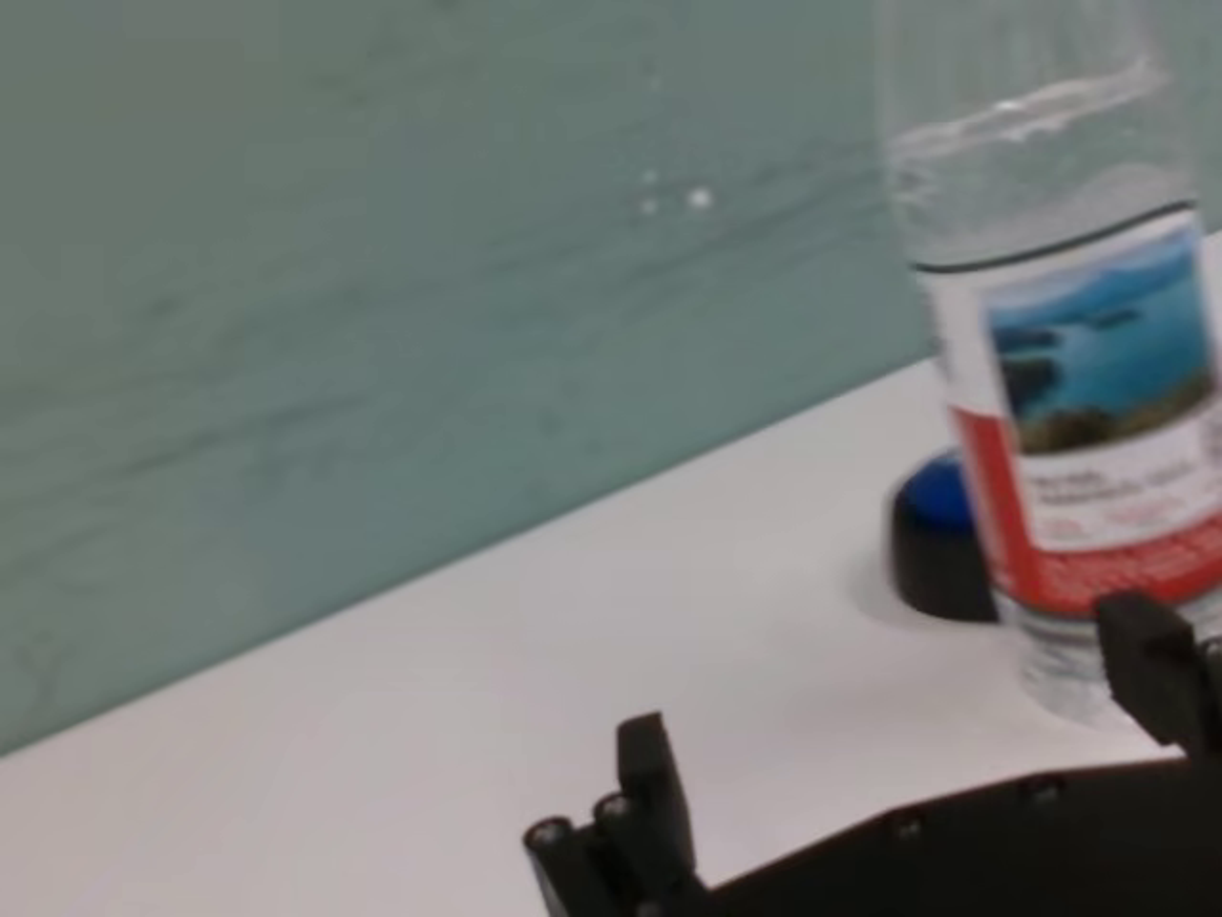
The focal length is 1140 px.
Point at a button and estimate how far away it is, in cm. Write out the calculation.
Position in the image: (940, 537)
Opposite edges: (916, 472), (949, 619)
Size in pixels = √((949 − 916)² + (619 − 472)²) = 151 px
True size ≈ 5.1 cm
Depth = focal length × true size / size in pixels = 1140 × 5.1 / 151 = 38.5 cm
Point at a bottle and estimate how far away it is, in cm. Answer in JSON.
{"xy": [1079, 381], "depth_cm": 25.2}
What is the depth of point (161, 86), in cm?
48.3
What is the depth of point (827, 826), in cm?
29.2
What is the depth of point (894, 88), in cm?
26.3
